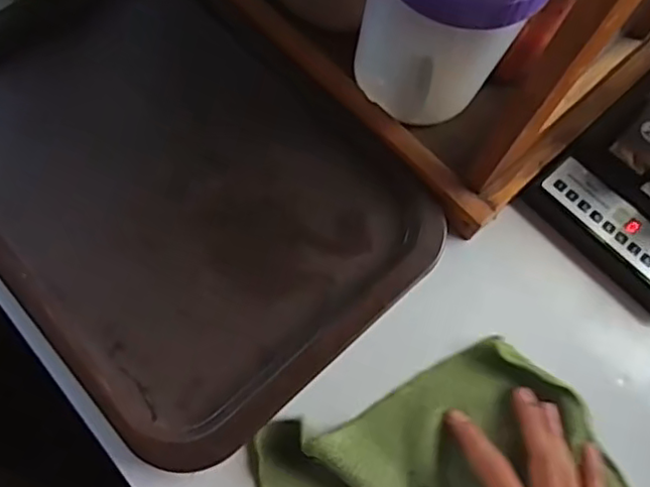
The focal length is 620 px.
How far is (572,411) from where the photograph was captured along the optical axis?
1.550ft

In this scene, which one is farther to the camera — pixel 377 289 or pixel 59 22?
pixel 59 22

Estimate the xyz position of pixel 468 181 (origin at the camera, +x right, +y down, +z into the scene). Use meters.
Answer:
(0.115, -0.050, 0.511)

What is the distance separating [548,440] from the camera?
0.459 meters

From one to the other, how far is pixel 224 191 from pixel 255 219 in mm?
38

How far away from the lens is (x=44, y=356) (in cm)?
44.4

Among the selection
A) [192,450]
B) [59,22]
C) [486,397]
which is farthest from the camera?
[59,22]

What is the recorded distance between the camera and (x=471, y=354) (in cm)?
48.8

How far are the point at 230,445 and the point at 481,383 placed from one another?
0.192 meters

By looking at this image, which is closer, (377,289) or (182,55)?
(377,289)

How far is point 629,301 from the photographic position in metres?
0.530

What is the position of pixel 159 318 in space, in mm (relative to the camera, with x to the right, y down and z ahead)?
(-127, 57, 470)

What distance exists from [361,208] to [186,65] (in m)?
0.201

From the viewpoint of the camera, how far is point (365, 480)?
1.406 feet

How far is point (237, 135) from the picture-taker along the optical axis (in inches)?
21.17

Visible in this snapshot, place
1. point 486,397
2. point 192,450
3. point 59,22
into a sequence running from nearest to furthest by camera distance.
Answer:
point 192,450, point 486,397, point 59,22

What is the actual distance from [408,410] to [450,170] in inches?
7.65

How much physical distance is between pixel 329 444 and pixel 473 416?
11.5 centimetres

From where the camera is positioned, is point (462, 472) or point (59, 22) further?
point (59, 22)

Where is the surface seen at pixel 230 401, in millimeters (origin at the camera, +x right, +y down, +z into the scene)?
(-68, 113, 446)

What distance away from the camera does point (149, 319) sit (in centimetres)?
47.0

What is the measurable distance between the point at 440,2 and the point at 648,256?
0.271 m

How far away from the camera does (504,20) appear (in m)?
0.405
